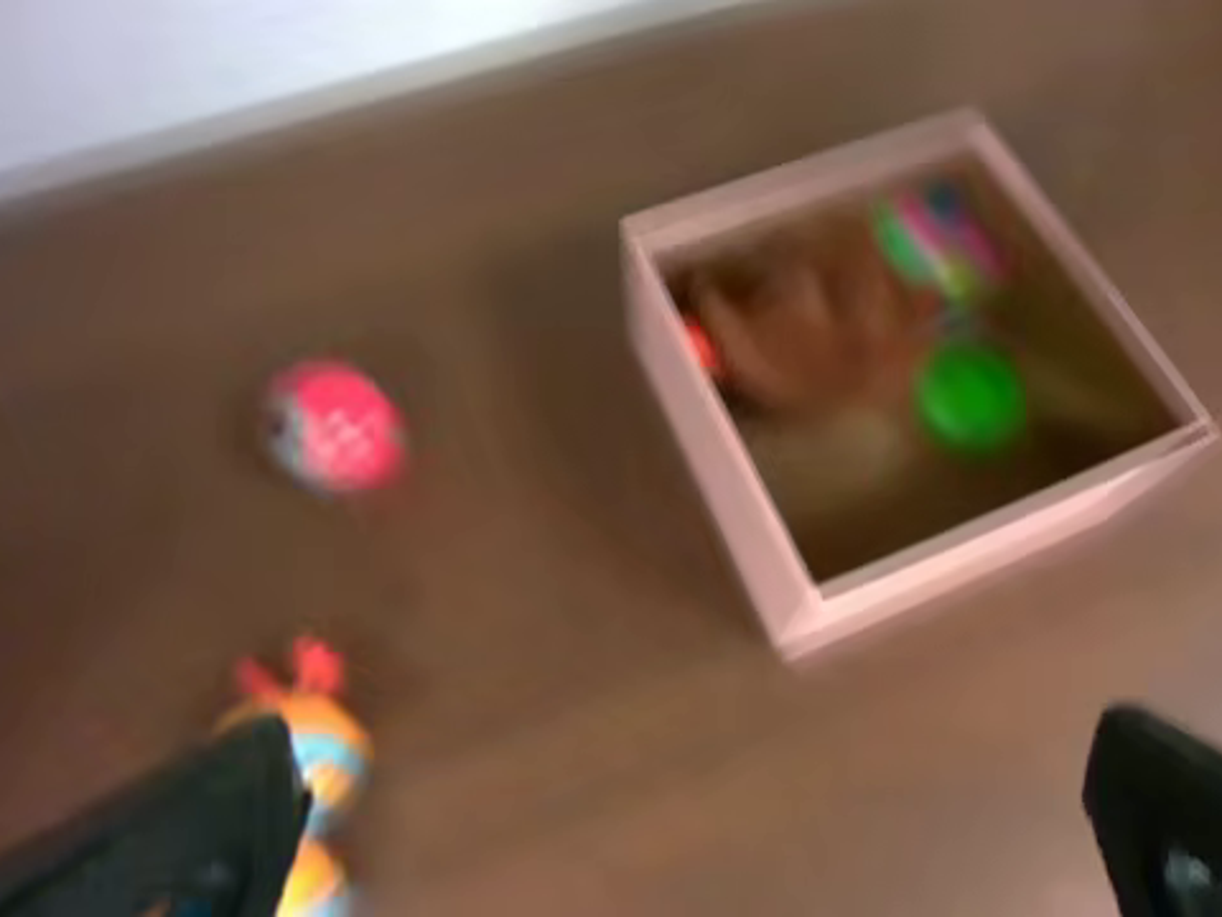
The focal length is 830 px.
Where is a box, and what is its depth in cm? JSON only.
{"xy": [866, 523], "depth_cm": 42.6}
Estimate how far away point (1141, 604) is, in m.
0.413
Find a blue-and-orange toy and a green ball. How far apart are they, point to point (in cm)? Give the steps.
Blue-and-orange toy: at (329, 737), depth ~ 34.6 cm
Green ball: at (968, 385), depth ~ 43.9 cm
Gap across the image ~ 33.6 cm
Depth gap = 43.9 - 34.6 = 9.3 cm
Total distance = sqrt(gap across the image**2 + depth gap**2) = sqrt(33.6**2 + 9.3**2) = 34.9 cm
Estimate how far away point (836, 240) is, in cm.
40.4
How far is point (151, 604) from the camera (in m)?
0.403
